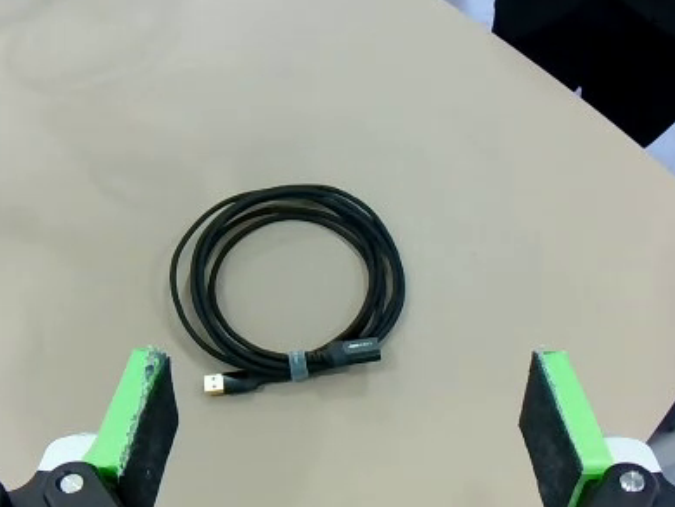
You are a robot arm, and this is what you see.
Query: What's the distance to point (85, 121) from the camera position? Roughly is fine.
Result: Around 502mm.
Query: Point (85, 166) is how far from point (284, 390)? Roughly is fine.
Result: Best guess: 247mm.
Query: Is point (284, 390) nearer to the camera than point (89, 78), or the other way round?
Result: The nearer one is point (284, 390).
